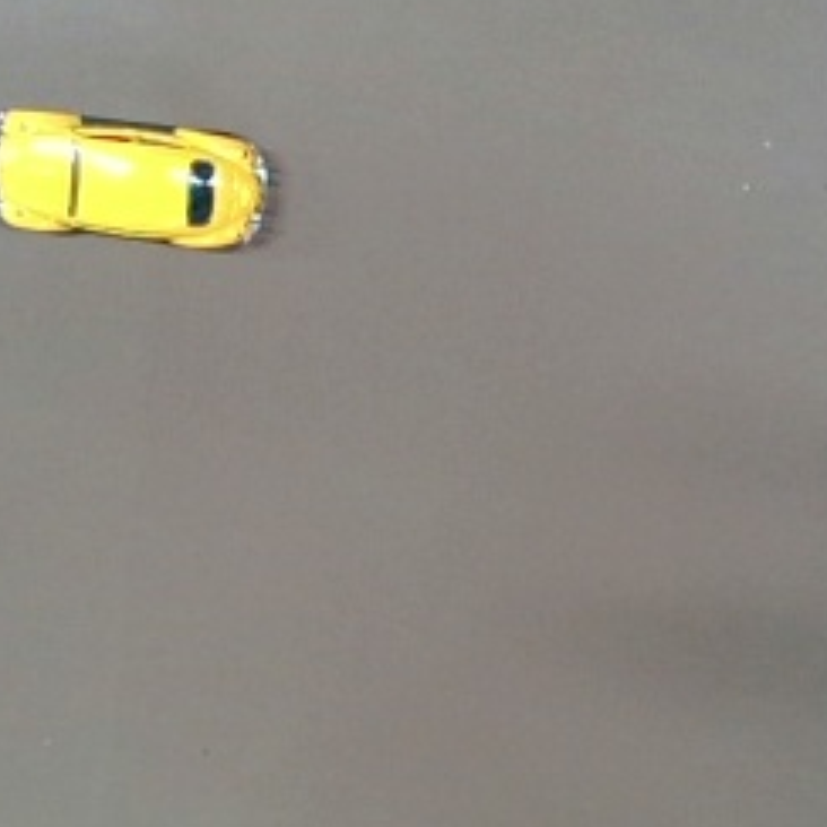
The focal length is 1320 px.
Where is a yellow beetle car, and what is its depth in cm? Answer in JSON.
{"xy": [66, 174], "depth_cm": 51.1}
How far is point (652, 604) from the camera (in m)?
0.589
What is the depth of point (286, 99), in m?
0.534
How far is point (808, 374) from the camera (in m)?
0.560
